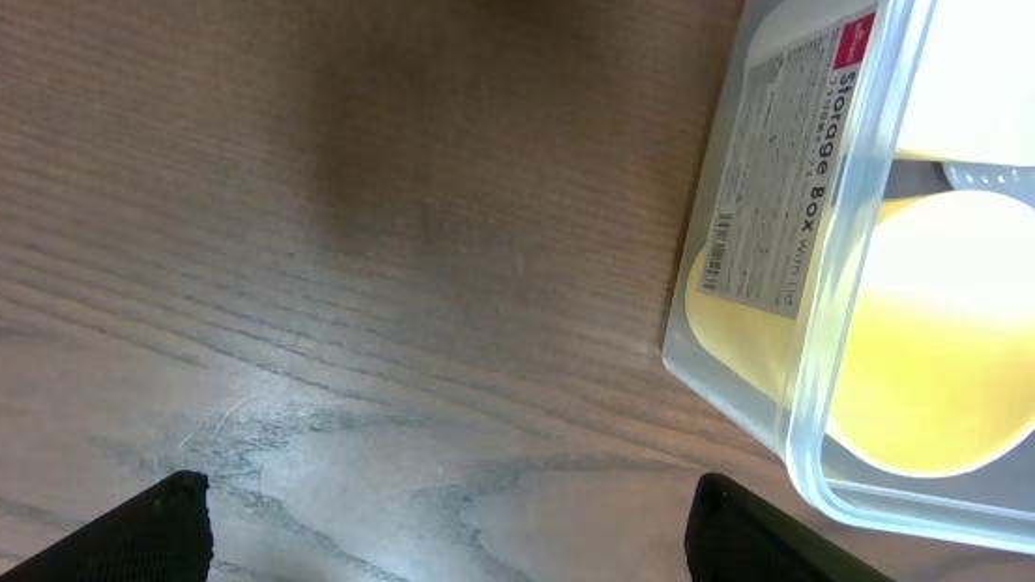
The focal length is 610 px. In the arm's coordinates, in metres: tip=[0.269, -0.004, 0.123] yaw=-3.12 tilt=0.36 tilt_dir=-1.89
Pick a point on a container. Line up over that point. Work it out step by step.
Container: at (871, 40)
Going straight down, the gripper lands at: (403, 344)
Error right in the image: about 0.106 m
Error up in the image: about 0.091 m
Image right, in the arm's axes = (cos(yaw), sin(yaw)) = (cos(-3.12), sin(-3.12)) = (-1.000, -0.022)
Image up, in the arm's axes = (-sin(yaw), cos(yaw)) = (0.022, -1.000)
Move = error right * image right + error up * image up = 0.106 * (-1.000, -0.022) + 0.091 * (0.022, -1.000) = (-0.104, -0.093) m
Target = tip + move = (0.269, -0.004) + (-0.104, -0.093) = (0.165, -0.097) m
Distance to move = sqrt((-0.104)^2 + (-0.093)^2) = 0.140 m
Lined up before the move (within 0.02 m)? 0.140 >= 0.02, so no
